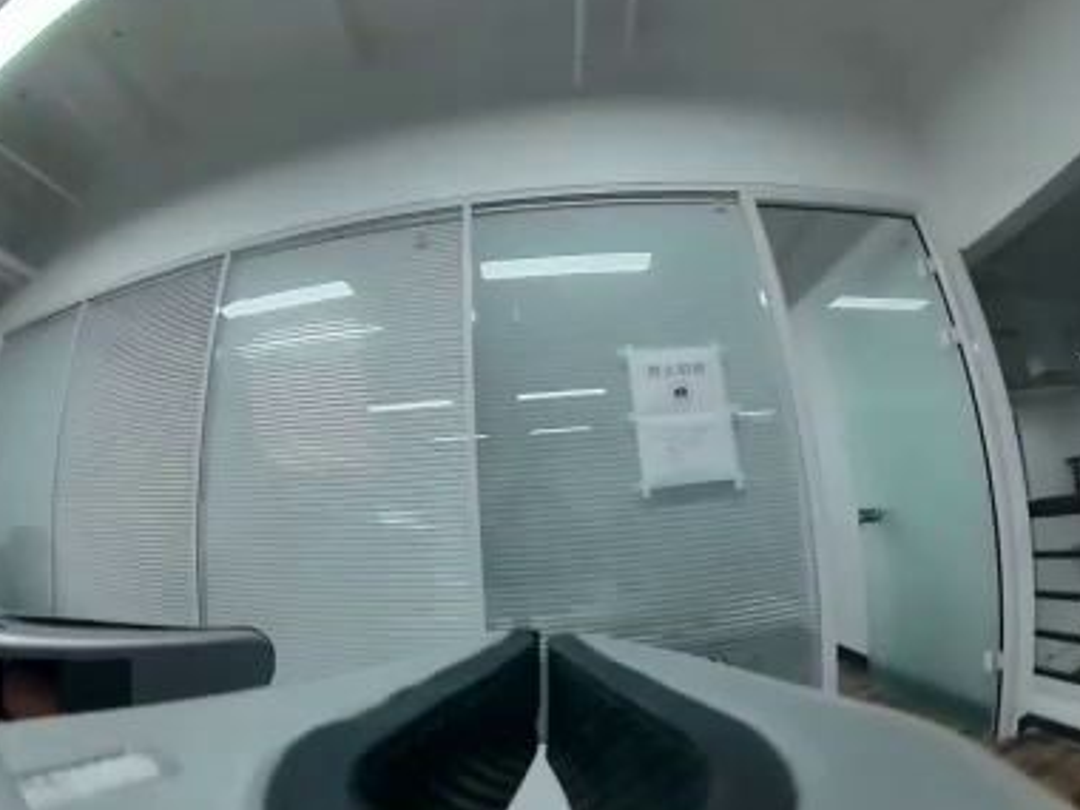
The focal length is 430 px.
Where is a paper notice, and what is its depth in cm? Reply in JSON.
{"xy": [683, 430], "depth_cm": 138.5}
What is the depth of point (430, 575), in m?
1.35
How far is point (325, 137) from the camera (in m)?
1.75
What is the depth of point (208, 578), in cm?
137.9
